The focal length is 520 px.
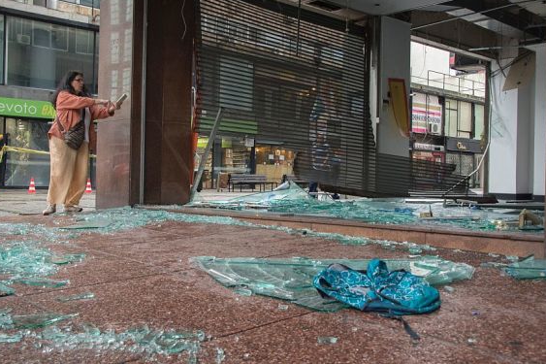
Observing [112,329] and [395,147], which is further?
[395,147]

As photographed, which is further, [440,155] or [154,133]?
[440,155]

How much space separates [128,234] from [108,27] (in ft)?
14.1

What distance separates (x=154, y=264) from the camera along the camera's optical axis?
3369 millimetres

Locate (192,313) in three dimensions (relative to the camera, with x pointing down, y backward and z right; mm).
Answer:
(572, -2262, -352)

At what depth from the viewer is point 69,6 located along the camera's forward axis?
20.4 m

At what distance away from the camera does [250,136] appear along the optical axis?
30.6 feet

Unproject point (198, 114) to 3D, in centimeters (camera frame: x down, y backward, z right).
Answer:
(-108, -824, -119)

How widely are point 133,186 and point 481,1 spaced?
32.0ft

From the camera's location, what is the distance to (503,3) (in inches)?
498

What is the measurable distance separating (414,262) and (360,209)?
412cm

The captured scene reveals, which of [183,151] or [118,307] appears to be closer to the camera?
[118,307]

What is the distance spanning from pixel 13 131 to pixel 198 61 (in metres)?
13.6

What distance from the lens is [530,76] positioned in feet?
51.3

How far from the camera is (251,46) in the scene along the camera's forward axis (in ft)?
30.9

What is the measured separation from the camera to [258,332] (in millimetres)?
2032

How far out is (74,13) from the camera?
20.1m

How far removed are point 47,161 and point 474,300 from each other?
1977cm

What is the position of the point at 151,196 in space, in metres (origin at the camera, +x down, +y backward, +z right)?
(0.22, -7.68, -1.80)

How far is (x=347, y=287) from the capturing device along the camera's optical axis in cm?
252

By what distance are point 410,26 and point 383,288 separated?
11426 millimetres

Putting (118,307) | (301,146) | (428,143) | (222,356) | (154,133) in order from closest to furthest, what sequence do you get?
(222,356)
(118,307)
(154,133)
(301,146)
(428,143)

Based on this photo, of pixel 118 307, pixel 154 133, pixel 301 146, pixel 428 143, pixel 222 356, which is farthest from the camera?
pixel 428 143
